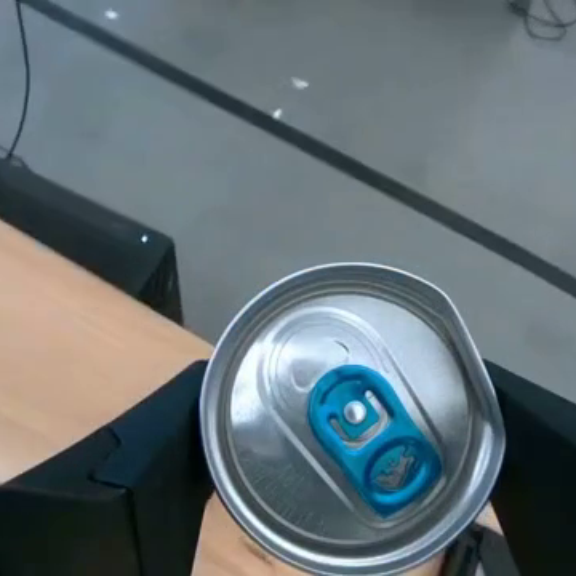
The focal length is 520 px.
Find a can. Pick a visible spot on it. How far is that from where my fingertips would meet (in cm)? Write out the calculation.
Where the fingertips would meet: at (350, 380), depth ≈ 10.9 cm
Can: at (352, 421), depth ≈ 8.8 cm
Ahead = object depth − fingertip depth = 8.8 − 10.9 = -2.1 cm
Right of the fingertips ≈ -0.2 cm
Down from the fingertips ≈ 0.3 cm
Total distance = √(ahead² + right² + down²) = √((-2.1)² + (-0.2)² + 0.3²) = 2.1 cm
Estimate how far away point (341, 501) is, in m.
0.087
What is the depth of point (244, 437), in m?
0.088
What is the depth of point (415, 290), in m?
0.096
